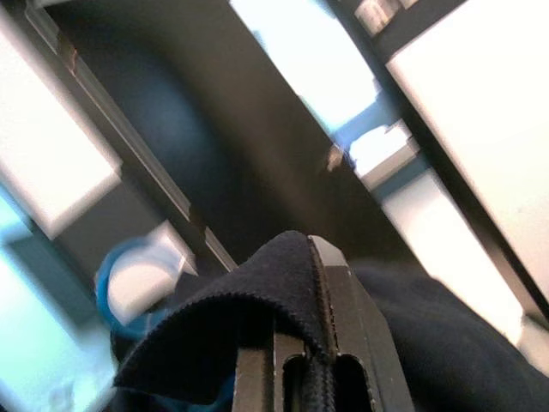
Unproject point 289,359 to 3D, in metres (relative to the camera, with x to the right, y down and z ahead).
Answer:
(0.003, 0.030, 0.064)

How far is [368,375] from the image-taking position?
0.062 meters

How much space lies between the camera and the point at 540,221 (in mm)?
887

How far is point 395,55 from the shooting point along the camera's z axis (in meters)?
0.909

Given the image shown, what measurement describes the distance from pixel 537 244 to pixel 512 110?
350 mm

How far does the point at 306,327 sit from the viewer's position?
0.213 ft

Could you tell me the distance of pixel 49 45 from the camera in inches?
49.73

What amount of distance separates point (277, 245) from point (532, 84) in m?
1.039

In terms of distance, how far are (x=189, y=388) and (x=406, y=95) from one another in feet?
3.243

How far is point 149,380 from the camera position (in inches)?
3.28

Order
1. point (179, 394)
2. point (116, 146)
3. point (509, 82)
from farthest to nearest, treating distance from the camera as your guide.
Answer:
point (116, 146)
point (509, 82)
point (179, 394)

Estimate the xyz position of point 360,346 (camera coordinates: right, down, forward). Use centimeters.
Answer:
(1.6, 2.8, 6.5)

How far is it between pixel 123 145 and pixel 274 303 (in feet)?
4.331

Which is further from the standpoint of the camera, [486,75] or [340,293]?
[486,75]

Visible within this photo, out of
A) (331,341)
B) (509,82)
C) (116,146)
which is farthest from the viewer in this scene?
(116,146)

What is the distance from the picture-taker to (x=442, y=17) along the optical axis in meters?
0.885

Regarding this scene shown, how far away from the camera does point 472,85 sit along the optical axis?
0.884m

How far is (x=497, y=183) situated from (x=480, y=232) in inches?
5.34

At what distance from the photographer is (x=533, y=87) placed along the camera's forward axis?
86.0 cm

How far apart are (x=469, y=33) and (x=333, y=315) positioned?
40.77 inches

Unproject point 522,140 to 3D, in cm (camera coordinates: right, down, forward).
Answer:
(62.8, -14.6, 87.6)

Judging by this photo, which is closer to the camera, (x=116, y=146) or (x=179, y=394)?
(x=179, y=394)

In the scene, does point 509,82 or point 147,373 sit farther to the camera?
point 509,82
